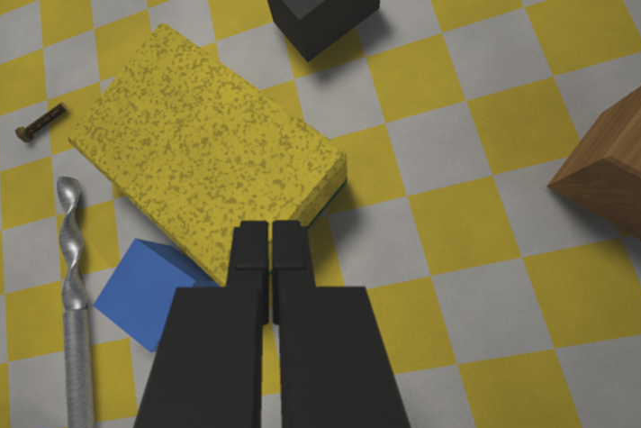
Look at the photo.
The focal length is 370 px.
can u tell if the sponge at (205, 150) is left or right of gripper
left
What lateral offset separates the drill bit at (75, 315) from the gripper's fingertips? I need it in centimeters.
left 8.9 cm
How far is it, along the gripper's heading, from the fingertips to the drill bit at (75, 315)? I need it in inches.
1.0 in
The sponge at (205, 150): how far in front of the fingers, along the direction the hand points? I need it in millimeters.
39 mm
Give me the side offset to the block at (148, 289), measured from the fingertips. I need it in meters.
left 0.046 m
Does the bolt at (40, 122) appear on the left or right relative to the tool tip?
left
